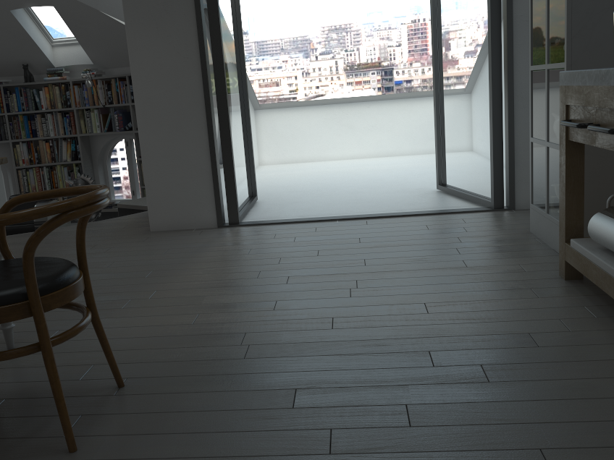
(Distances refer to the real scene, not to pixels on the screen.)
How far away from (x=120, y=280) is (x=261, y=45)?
1891 cm

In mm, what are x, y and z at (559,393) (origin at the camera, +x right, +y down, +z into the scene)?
(772, 502, 1995)

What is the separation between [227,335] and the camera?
2665 mm

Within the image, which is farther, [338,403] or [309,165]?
[309,165]

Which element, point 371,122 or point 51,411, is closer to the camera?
point 51,411

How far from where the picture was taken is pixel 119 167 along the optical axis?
93.2 feet

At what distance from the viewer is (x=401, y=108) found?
8403 millimetres

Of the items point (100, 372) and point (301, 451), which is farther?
point (100, 372)

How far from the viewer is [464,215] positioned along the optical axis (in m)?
4.59

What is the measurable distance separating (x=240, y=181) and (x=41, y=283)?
33.6 ft

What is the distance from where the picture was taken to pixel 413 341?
247 cm

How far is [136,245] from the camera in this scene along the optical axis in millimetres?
4437

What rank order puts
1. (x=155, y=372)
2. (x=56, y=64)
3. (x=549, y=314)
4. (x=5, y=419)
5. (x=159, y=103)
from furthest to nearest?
1. (x=56, y=64)
2. (x=159, y=103)
3. (x=549, y=314)
4. (x=155, y=372)
5. (x=5, y=419)

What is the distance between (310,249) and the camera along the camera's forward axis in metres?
3.96

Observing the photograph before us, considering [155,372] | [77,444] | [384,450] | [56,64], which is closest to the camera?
[384,450]

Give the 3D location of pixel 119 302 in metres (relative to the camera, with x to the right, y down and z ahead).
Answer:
(-0.94, 0.36, 3.20)

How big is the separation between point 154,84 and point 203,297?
2.10m

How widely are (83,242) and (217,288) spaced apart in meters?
1.25

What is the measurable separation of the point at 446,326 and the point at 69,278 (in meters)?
1.46

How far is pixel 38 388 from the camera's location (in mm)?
2294

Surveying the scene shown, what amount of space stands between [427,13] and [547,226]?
17.5 meters

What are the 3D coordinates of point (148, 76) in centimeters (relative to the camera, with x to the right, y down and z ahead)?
(-116, -112, 462)

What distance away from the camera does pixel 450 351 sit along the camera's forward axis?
2.35 meters
